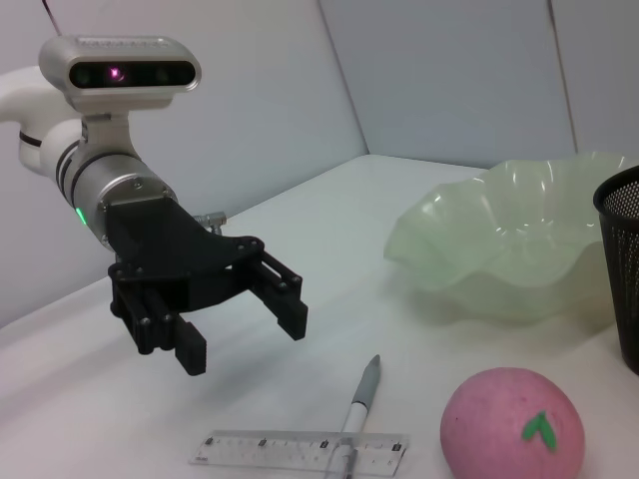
Input: Find the depth of the spot at (x=377, y=364). In centimetres, please. Digits only.
Output: 42.8
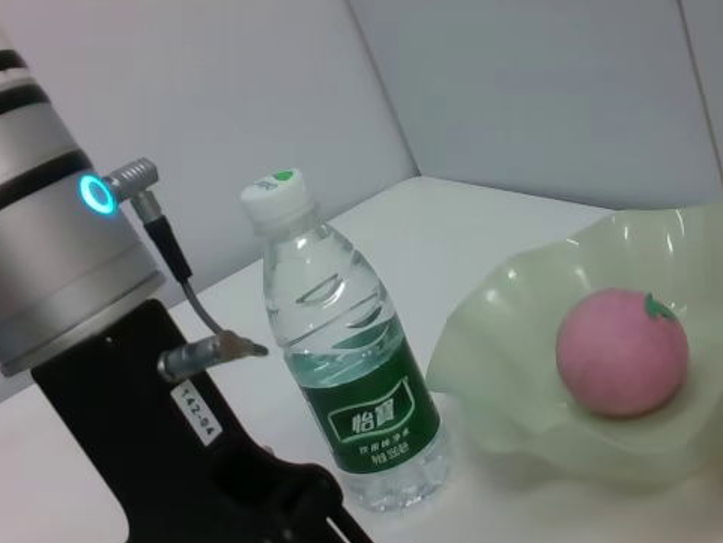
Input: Find the depth of the spot at (x=250, y=146). In centimetres, please. Digits only.
Output: 87.1
